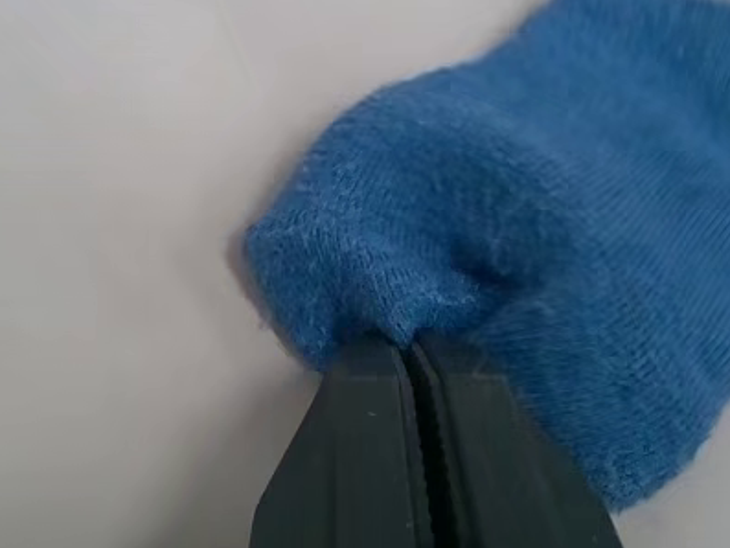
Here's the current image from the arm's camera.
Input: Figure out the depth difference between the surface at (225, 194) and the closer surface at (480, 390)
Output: About 1.4 inches.
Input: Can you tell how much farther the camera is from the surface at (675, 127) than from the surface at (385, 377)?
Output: About 2.5 inches.
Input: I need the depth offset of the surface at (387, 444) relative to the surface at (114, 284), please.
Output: About -1.2 inches.
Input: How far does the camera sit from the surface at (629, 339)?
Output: About 3.8 inches.
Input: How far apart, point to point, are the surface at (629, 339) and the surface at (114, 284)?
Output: About 2.8 inches.
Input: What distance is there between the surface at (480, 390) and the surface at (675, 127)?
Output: About 3.7 inches.
